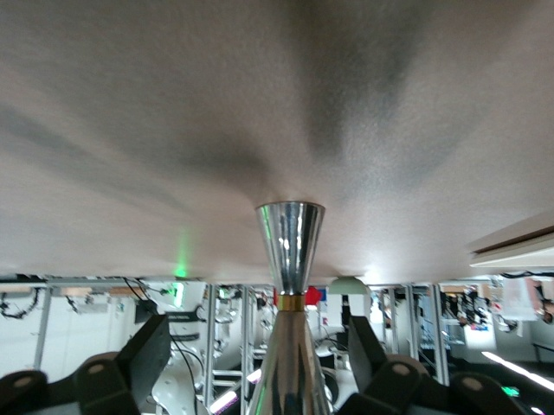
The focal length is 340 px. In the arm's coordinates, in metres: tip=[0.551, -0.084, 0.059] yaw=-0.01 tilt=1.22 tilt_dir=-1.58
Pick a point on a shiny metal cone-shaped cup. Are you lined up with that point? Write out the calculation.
Shiny metal cone-shaped cup: at (291, 386)
Where the gripper would land if lowered vertically: (258, 337)
Offset right in the image: about 0.015 m
Offset up in the image: about 0.006 m (measured parallel to the ground, though from here the point appears below the landing spot)
Image right, in the arm's axes = (cos(yaw), sin(yaw)) = (cos(-0.01), sin(-0.01)) = (1.000, -0.010)
Image up, in the arm's axes = (-sin(yaw), cos(yaw)) = (0.010, 1.000)
Move = offset right * image right + offset up * image up = 0.015 * (1.000, -0.010) + 0.006 * (0.010, 1.000) = (0.015, 0.006) m
New position = tip + move = (0.551, -0.084) + (0.015, 0.006) = (0.566, -0.078) m
Distance to move = sqrt(0.015^2 + 0.006^2) = 0.016 m
Lined up (within 0.02 m)? 0.016 < 0.02, so yes
